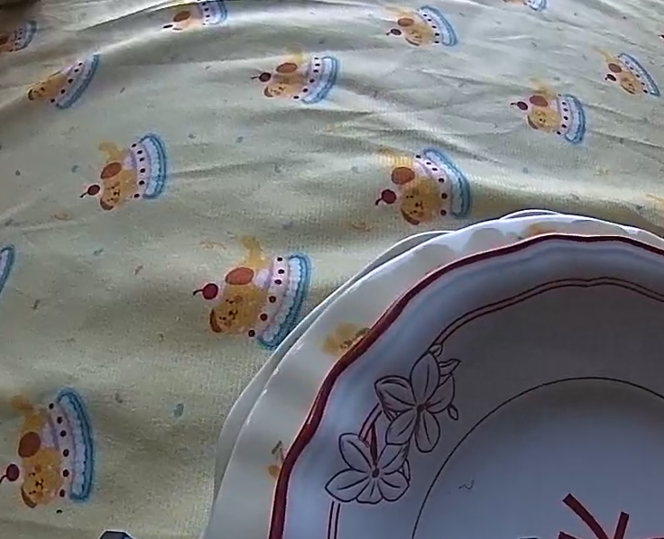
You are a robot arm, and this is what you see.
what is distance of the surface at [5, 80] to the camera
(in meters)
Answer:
0.252 metres.
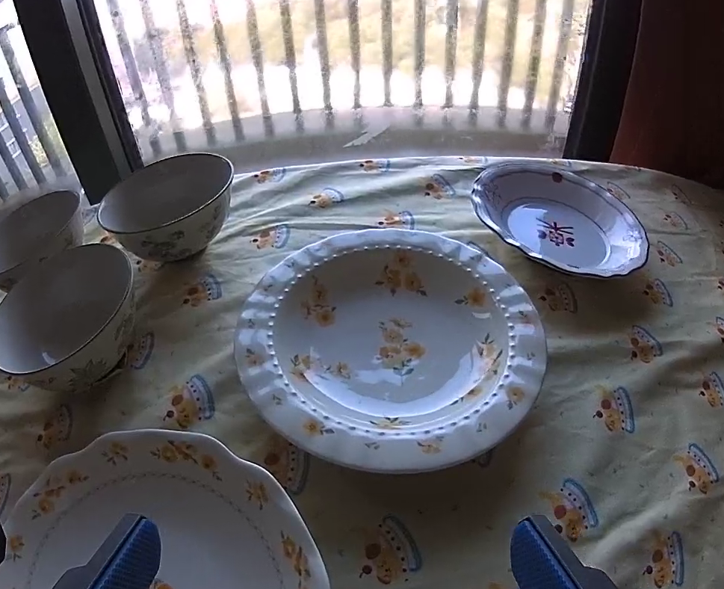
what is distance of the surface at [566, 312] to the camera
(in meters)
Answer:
0.354 metres.
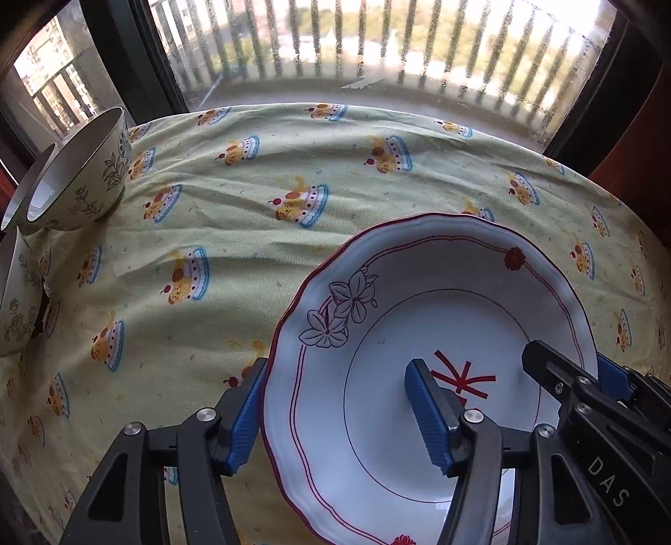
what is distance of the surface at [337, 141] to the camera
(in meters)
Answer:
0.190 metres.
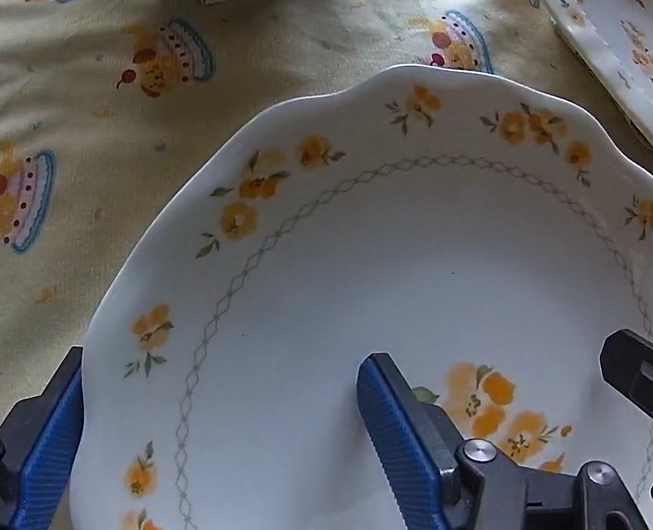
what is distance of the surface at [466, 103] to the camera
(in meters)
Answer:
0.129 metres.
